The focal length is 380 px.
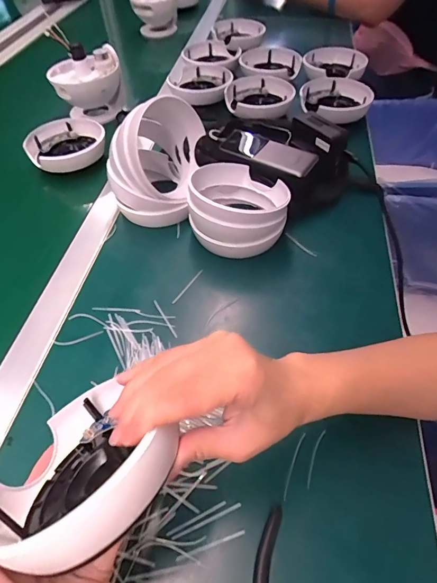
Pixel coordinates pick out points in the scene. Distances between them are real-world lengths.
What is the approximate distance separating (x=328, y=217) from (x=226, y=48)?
1.767ft

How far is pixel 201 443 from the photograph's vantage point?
212mm

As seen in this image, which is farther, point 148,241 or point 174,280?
point 148,241

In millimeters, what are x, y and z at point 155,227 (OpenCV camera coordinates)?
(-82, -83, 492)

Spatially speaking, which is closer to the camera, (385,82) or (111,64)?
(111,64)

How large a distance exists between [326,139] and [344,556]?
1.448 ft

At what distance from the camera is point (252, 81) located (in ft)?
2.249

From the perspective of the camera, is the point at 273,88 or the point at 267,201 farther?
the point at 273,88

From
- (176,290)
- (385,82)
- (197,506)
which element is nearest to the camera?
(197,506)

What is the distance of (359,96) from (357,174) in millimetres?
250

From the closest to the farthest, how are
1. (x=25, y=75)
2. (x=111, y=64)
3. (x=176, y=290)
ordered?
(x=176, y=290), (x=111, y=64), (x=25, y=75)

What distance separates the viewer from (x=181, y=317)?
0.395 metres

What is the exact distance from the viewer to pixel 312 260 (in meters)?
0.444

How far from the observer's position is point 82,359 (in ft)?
1.217

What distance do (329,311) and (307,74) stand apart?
0.538 meters

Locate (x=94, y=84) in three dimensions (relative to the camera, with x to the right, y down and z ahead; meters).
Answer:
(-0.200, -0.334, 0.611)

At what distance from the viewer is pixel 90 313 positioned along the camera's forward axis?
1.326 feet

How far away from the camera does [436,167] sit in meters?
1.195

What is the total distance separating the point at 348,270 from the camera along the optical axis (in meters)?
0.435

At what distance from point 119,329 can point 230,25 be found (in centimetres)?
82.6

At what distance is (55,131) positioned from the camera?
60.4 cm

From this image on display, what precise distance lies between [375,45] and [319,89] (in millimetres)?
826

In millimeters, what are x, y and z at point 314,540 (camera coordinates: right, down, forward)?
(69, 180, 273)
